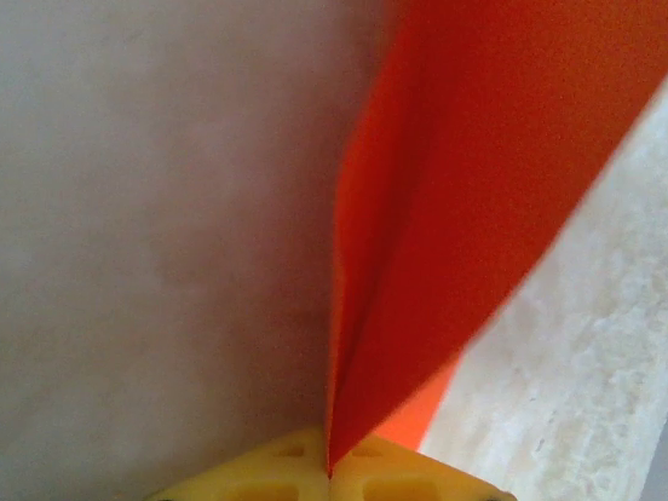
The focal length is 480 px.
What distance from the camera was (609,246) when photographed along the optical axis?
0.711 ft

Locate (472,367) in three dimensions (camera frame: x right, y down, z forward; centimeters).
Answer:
(4.3, 3.6, 14.6)

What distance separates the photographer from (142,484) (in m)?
0.074

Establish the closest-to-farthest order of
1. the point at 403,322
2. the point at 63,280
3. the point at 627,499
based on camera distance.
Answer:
the point at 63,280 < the point at 403,322 < the point at 627,499

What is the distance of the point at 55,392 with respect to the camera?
0.206 ft

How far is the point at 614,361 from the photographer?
26.3cm

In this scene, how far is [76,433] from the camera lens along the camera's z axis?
6.6 cm

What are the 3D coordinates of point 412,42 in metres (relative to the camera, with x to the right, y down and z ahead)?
(0.015, -0.040, 0.094)

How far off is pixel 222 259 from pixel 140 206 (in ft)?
0.052

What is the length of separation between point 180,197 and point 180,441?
0.041 metres

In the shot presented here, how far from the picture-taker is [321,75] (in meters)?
0.085

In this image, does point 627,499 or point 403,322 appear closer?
point 403,322

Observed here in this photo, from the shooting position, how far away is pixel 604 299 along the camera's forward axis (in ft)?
0.746

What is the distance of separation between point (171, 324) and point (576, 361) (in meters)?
0.202

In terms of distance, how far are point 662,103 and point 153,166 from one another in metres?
0.249

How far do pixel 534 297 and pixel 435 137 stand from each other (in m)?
0.100

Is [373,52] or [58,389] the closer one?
[58,389]

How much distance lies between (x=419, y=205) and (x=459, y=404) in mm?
81

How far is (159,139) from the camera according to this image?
0.067 meters

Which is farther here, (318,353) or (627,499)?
(627,499)

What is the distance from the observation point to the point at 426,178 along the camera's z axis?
0.091m

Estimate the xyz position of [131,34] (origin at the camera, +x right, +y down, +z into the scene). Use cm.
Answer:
(-2.6, -2.8, 6.2)

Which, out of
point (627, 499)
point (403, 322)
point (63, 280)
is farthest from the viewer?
point (627, 499)
